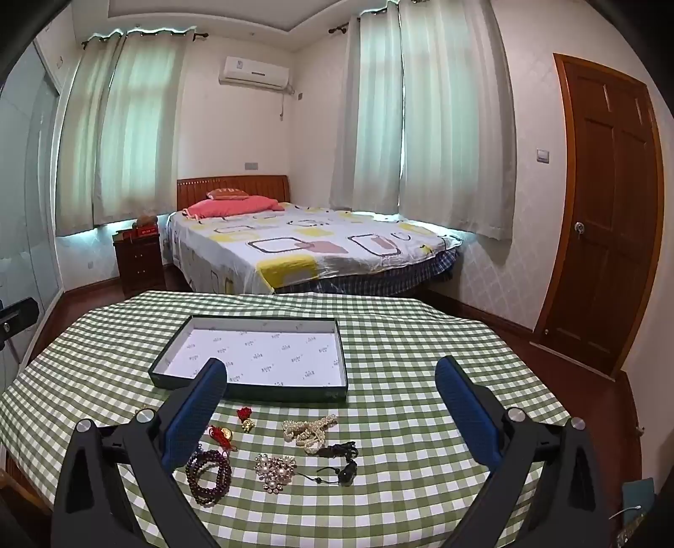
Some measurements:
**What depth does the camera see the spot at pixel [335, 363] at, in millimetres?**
457 mm.

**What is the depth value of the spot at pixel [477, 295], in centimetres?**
162.1 cm.

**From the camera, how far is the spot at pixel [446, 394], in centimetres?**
9.6 cm.

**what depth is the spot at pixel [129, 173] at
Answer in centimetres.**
172.9 cm.

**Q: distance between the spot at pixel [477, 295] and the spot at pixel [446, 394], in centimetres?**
183.1 cm.

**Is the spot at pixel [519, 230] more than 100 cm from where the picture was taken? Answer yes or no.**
Yes.

